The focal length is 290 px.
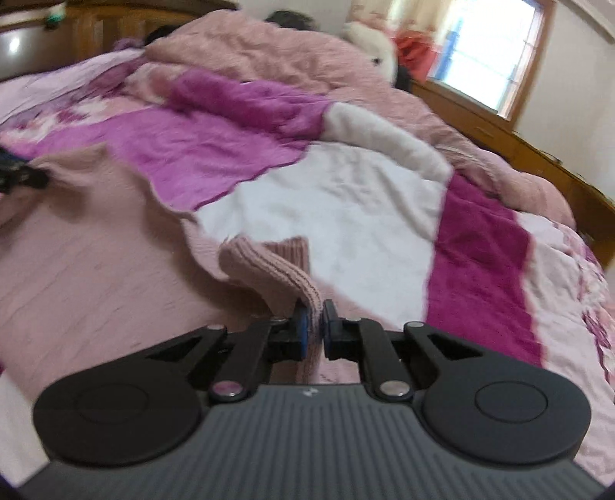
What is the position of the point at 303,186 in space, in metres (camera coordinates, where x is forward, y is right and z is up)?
(0.434, -0.013, 0.078)

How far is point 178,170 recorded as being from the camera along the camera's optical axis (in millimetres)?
381

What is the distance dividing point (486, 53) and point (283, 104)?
2479 millimetres

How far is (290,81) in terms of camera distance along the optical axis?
75.5 cm

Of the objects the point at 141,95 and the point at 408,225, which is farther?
the point at 141,95

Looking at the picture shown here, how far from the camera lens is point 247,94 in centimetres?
54.9

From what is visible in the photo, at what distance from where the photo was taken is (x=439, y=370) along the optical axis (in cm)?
5.9

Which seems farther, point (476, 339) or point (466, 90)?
point (466, 90)

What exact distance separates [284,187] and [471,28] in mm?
2702

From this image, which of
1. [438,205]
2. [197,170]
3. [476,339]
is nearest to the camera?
[476,339]

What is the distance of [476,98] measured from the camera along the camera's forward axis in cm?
210.0

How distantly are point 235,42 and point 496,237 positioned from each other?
0.983 m

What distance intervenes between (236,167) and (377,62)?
6.318 feet

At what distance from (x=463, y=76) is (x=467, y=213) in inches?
97.18

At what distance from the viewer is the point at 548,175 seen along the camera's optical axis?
1559 mm

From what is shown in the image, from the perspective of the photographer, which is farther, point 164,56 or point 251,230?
point 164,56

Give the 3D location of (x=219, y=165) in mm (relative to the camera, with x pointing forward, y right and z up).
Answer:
(423, -146, 114)

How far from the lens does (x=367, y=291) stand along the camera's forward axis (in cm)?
28.7

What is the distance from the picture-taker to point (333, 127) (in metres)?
0.552

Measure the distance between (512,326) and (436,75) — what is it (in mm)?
2551

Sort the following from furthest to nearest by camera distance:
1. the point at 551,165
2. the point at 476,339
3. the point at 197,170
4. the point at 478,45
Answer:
the point at 478,45 > the point at 551,165 > the point at 197,170 > the point at 476,339

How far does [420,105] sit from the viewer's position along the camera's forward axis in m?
0.992

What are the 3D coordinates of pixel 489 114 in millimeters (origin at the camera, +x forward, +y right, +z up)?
(1791, 1409, 980)
